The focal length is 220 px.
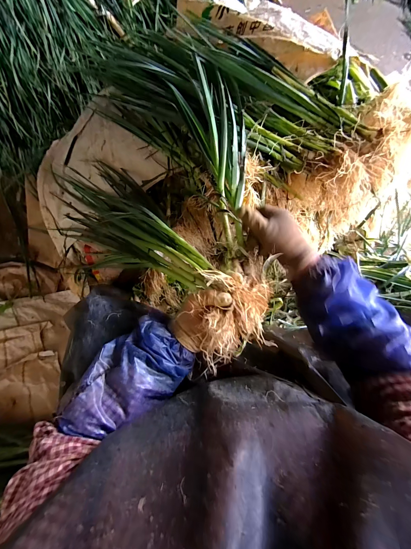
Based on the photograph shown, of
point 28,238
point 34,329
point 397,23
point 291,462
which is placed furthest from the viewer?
point 397,23

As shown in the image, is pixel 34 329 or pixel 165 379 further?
pixel 34 329

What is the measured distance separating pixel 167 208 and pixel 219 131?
0.206 meters

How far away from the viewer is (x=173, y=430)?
0.263 meters

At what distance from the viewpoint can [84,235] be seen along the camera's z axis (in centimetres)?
64.4

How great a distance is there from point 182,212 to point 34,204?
2.202 feet

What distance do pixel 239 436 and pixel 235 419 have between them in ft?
0.057

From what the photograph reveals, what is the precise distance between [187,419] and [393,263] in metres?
0.852

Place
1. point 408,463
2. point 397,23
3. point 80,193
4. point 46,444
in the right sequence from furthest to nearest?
point 397,23
point 80,193
point 46,444
point 408,463

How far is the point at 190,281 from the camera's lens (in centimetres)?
38.2

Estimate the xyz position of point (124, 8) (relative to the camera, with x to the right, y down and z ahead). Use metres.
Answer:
(-0.370, -1.205, 0.970)

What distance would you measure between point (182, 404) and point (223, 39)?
761 millimetres

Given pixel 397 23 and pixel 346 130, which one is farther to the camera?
pixel 397 23

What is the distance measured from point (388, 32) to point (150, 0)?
141.7 centimetres

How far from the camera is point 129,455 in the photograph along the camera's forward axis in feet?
0.770

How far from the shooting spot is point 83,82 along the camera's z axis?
94.6 cm

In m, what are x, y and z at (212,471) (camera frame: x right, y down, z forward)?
(0.005, 0.167, 0.197)

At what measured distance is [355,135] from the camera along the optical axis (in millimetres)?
420

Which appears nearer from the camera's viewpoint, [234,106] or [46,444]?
[46,444]

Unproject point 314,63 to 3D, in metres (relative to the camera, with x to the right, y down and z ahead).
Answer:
(0.224, -0.437, 0.458)

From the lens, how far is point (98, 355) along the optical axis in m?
0.332

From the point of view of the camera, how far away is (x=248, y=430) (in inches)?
9.01

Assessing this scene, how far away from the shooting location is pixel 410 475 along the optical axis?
162 mm
